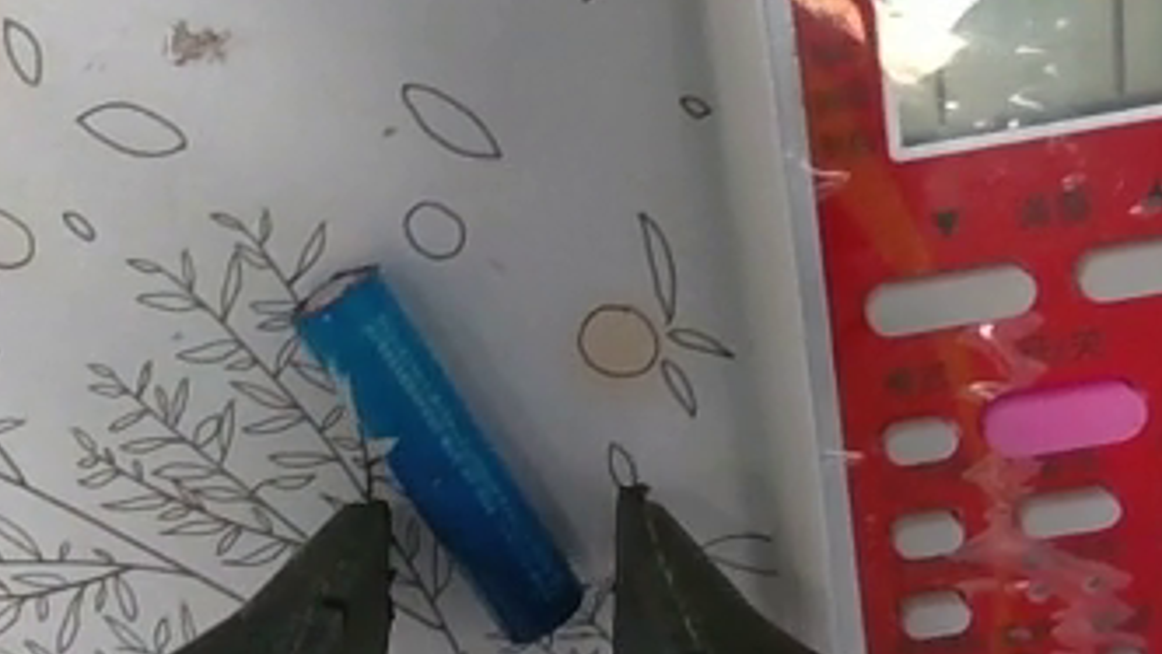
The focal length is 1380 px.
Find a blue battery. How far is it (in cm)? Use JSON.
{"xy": [358, 330], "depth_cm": 13.7}
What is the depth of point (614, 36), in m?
0.133
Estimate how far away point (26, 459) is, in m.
0.150
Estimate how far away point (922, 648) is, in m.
0.136
